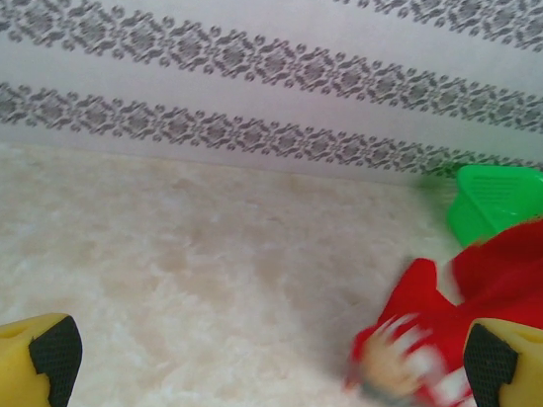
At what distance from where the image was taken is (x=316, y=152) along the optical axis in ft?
2.233

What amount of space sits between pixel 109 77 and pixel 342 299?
45.0cm

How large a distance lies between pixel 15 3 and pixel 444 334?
571mm

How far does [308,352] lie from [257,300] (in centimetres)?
9.1

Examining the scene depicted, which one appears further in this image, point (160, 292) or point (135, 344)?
point (160, 292)

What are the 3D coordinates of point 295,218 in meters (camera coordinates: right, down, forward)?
(0.039, 0.025, 0.637)

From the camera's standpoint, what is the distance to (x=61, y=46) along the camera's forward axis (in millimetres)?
485

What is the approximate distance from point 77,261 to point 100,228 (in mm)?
57

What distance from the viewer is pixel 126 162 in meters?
0.619

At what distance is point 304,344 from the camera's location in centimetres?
49.7

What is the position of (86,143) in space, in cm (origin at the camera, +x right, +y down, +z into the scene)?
(-28.9, -9.4, 60.1)

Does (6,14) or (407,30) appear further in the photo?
(407,30)

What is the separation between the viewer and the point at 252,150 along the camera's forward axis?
2.158 feet

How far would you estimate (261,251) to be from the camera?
0.575 m

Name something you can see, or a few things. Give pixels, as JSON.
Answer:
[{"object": "t-shirt", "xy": [522, 275]}]

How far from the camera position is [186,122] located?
0.600 metres

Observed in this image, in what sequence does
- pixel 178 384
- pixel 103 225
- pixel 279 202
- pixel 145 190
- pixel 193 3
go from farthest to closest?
pixel 279 202
pixel 145 190
pixel 103 225
pixel 193 3
pixel 178 384

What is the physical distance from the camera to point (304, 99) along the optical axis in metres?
0.595
